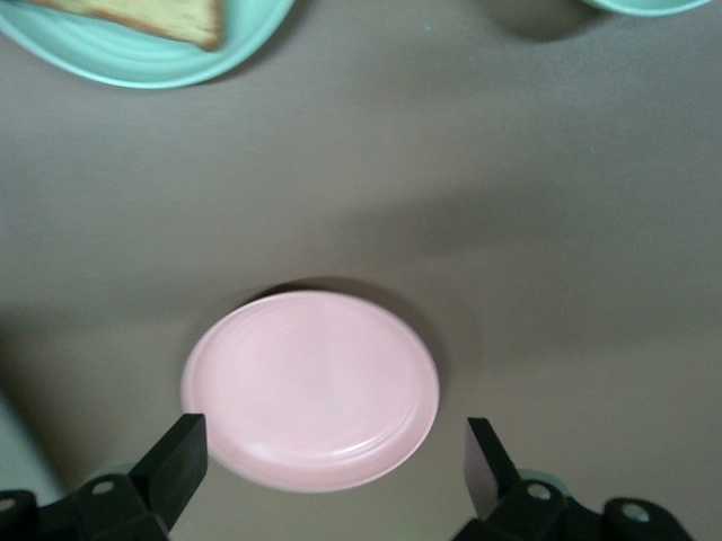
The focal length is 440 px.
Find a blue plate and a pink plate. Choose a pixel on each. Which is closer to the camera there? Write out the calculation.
Blue plate: at (104, 51), depth ≈ 24.8 cm
Pink plate: at (314, 386), depth ≈ 36.4 cm
Comparison: 24.8 < 36.4
Answer: blue plate
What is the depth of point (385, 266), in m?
0.323
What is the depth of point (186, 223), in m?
0.303
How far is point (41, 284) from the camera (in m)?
0.318
